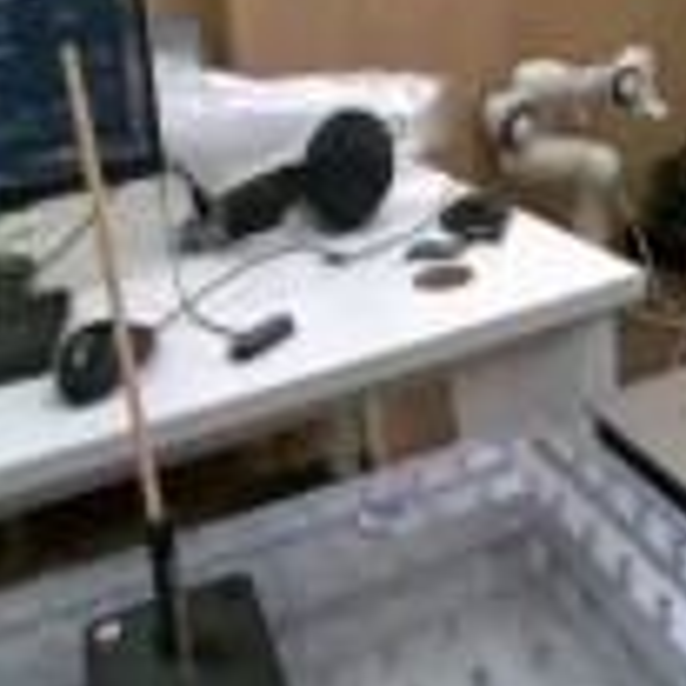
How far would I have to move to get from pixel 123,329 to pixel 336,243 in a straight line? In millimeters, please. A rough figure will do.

683 mm.

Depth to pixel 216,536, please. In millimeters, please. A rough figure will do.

425 mm.

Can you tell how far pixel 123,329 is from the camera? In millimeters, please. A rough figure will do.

327 mm.

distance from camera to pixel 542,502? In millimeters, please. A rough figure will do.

410 mm.

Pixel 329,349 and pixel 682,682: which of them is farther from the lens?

Pixel 329,349.

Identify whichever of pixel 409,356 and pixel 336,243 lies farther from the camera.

Pixel 336,243.

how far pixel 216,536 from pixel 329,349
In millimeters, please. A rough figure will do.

353 mm.

